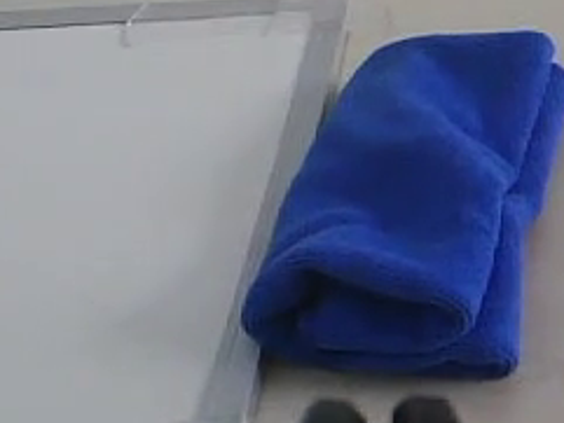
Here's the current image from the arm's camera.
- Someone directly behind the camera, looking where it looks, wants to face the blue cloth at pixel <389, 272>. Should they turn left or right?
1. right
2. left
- 1.
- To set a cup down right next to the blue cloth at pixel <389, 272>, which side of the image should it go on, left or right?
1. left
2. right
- 2.
